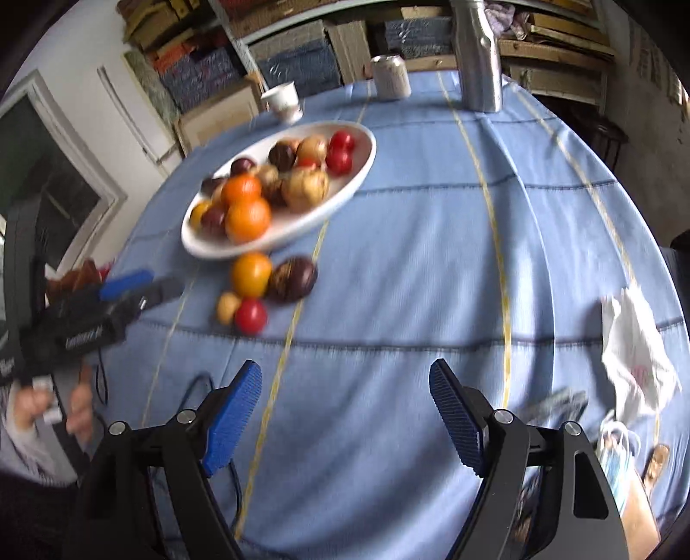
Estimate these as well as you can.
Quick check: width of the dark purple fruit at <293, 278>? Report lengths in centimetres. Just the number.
4.2
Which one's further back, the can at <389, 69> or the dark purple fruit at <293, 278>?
can
